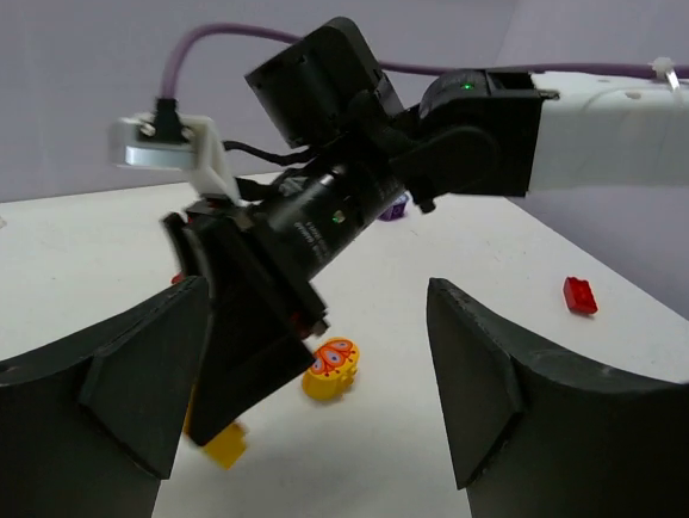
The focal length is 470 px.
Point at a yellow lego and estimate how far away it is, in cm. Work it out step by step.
Position in the image: (329, 377)
Endpoints: (317, 401), (348, 340)
Apparent size = √((348 - 317)² + (401 - 340)²) = 68 px
Physical size ≈ 6.7 cm
Depth = focal length × physical size / apparent size = 470 × 6.7 / 68 = 46.3 cm
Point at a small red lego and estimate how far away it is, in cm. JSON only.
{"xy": [581, 302], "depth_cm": 64.5}
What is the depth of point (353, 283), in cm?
61.7
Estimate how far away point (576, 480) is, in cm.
6.1
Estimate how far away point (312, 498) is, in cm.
38.3
